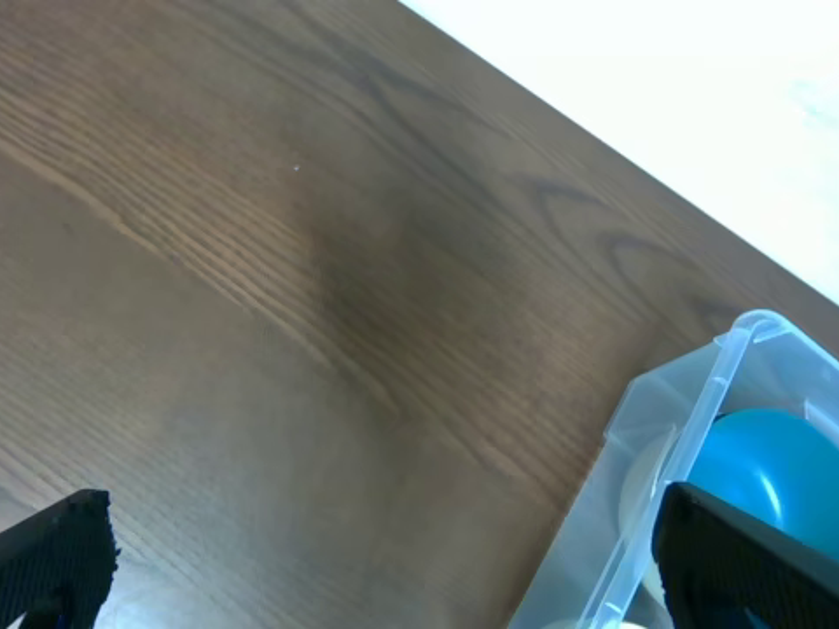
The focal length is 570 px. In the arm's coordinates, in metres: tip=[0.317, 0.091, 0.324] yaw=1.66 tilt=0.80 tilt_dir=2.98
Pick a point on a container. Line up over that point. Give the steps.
Container: at (762, 367)
Spot straight below the gripper: (252, 499)
Error right in the picture ≈ 0.349 m
Error up in the picture ≈ 0.092 m
Picture right, in the arm's axes = (cos(yaw), sin(yaw)) = (cos(1.66), sin(1.66)) = (-0.089, 0.996)
Picture up, in the arm's axes = (-sin(yaw), cos(yaw)) = (-0.996, -0.089)
Move = error right × picture right + error up × picture up = 0.349 × (-0.089, 0.996) + 0.092 × (-0.996, -0.089) = (-0.123, 0.339) m
New position = tip + move = (0.317, 0.091) + (-0.123, 0.339) = (0.194, 0.430) m
Distance to move = √((-0.123)² + 0.339²) = 0.361 m
Lined up before the move (within 0.02 m)? 0.361 ≥ 0.02, so no
